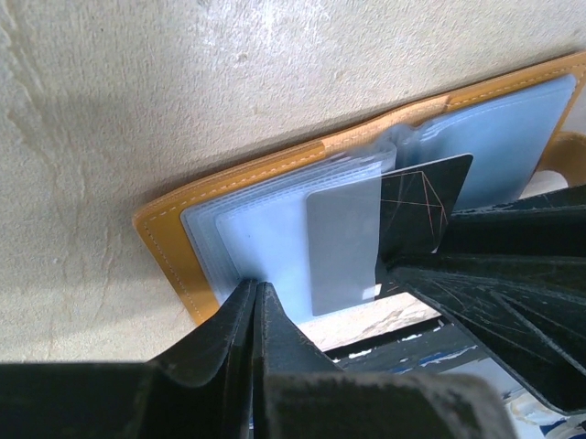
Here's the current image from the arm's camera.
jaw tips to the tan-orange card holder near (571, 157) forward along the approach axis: 4.9 cm
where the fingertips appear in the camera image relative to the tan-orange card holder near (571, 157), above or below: below
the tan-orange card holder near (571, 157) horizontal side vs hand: right
